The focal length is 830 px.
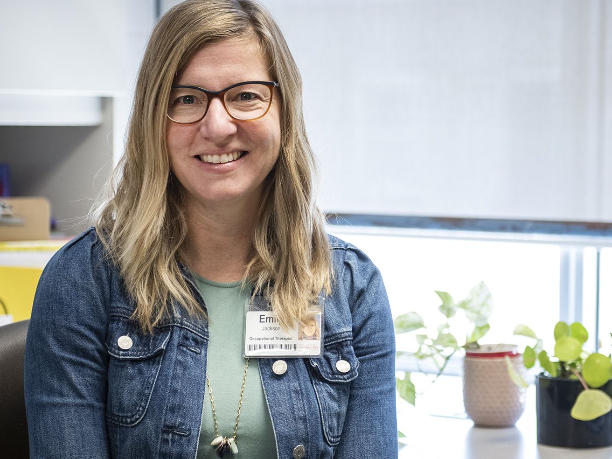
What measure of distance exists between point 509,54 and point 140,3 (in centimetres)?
106

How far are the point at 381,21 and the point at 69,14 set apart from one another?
811 mm

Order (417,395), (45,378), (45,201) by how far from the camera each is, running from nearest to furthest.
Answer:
(45,378), (417,395), (45,201)

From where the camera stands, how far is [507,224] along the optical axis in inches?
81.8

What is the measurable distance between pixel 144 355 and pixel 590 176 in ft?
4.07

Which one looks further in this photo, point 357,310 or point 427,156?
point 427,156

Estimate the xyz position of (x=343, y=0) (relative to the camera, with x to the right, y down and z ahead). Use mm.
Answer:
(99, -612, 2231)

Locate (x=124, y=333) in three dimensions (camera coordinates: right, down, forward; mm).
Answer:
(-260, 149, 1194)

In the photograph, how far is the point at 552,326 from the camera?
217 cm

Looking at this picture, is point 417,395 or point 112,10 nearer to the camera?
point 417,395

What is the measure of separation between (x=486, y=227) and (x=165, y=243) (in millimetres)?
1076

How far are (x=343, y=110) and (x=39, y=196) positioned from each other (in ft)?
3.19

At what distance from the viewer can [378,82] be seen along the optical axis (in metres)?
2.19

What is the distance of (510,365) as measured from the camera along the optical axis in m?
1.66

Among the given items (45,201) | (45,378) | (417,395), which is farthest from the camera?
(45,201)

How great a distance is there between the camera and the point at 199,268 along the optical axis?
51.1 inches

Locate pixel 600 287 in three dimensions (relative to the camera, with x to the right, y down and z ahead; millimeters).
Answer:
(754, 148, 2112)

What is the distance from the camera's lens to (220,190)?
123cm

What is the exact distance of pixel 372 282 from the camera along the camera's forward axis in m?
1.35

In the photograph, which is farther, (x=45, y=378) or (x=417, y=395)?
(x=417, y=395)

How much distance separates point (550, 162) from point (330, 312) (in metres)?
0.96

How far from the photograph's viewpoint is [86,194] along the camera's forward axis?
241 centimetres

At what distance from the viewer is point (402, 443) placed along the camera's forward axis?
5.36 ft
